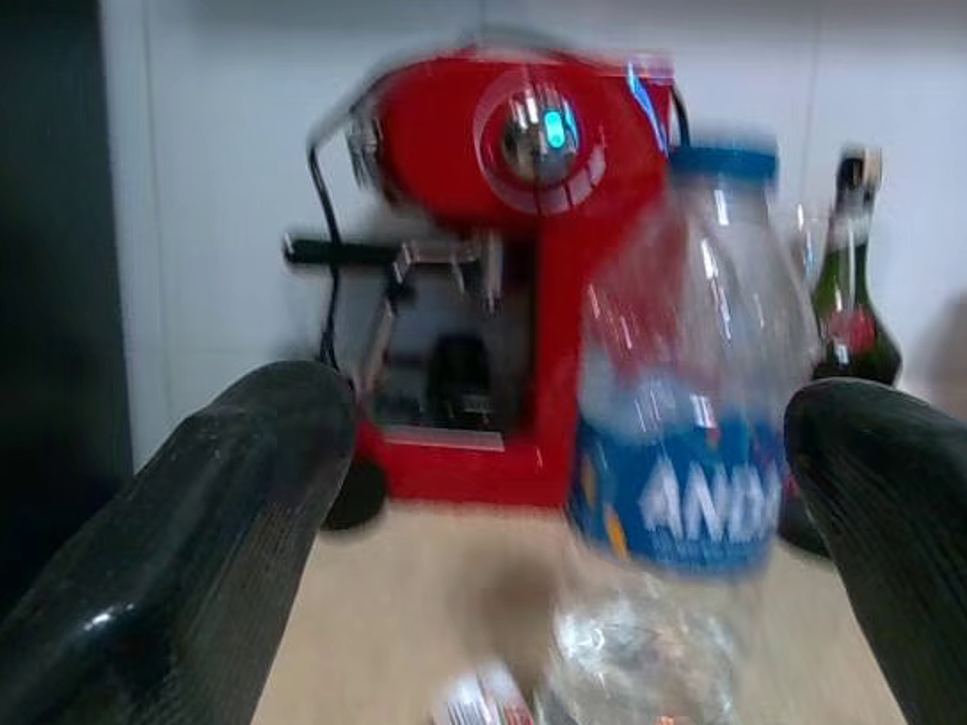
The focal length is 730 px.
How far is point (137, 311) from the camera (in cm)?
63.7
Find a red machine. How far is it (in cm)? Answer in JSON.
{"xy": [530, 150], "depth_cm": 40.8}
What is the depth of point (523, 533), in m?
0.43
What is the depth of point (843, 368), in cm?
54.0
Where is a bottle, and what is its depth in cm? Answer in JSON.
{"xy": [701, 331], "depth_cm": 18.5}
